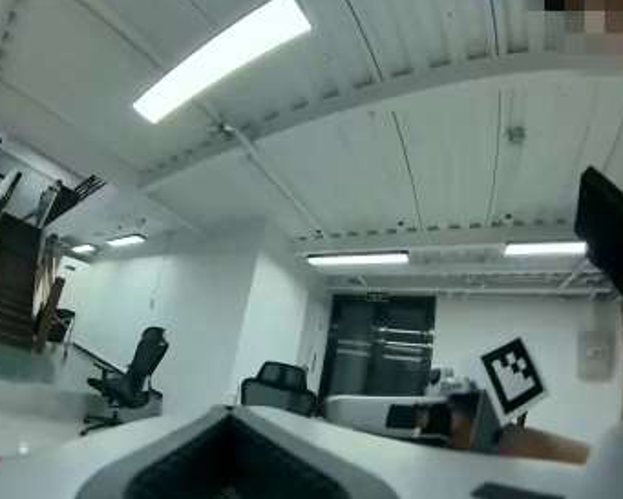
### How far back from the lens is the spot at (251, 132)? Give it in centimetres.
204.8 cm

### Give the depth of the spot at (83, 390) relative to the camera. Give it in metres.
2.008 m

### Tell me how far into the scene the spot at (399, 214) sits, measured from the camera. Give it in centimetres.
310.3 cm

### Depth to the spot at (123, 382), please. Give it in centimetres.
189.7 cm

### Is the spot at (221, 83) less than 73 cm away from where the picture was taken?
no

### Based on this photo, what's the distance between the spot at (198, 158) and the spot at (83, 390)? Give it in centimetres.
272.4 cm

